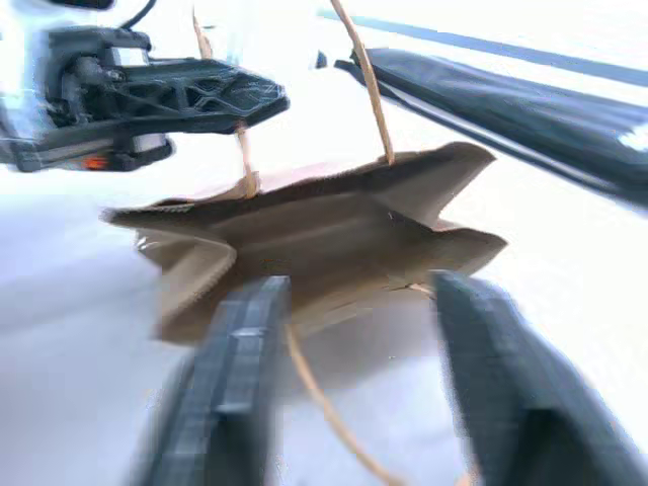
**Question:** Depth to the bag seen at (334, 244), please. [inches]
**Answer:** 11.7 in.

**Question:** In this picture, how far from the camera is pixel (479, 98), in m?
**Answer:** 0.539 m.

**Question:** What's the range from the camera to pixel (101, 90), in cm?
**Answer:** 16.3 cm.

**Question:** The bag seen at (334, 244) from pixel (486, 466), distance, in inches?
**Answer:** 9.1 in.

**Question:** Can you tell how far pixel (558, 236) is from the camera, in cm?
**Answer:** 33.0 cm.

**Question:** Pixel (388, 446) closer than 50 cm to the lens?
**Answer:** Yes.

